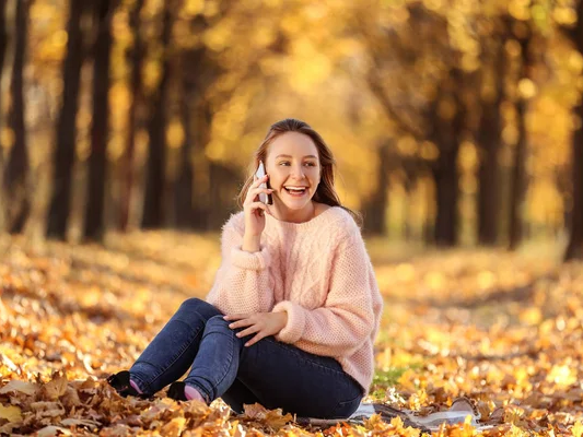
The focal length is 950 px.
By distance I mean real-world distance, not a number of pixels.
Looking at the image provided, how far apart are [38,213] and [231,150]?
15.4m

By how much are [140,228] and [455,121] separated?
10.1 meters

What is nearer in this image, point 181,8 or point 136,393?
point 136,393

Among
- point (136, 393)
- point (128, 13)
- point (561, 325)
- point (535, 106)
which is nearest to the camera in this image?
point (136, 393)

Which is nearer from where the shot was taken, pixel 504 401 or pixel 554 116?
pixel 504 401

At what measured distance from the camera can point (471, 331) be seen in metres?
11.5

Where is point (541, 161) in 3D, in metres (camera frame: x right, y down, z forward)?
(10.16, -2.33, 38.58)

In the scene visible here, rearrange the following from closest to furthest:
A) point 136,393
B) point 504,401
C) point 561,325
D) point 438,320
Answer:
1. point 136,393
2. point 504,401
3. point 561,325
4. point 438,320

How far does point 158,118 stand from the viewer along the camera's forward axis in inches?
1051

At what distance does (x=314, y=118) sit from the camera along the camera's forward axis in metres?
50.6

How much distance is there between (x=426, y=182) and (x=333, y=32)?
45.2 feet

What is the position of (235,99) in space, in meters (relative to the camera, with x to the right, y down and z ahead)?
(-2.19, -4.65, 37.47)

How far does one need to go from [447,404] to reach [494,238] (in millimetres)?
23296

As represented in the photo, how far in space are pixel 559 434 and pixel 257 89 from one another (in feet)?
116

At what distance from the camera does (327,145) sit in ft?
16.9

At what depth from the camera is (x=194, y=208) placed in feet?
123

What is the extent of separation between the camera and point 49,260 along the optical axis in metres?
12.6

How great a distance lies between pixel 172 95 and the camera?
29399 millimetres

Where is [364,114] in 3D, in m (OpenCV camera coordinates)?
(3.14, -4.48, 40.87)

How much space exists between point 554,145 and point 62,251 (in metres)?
23.5

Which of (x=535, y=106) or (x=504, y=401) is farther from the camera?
(x=535, y=106)

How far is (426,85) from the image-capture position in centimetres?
2990

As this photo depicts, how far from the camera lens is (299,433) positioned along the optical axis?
14.8ft
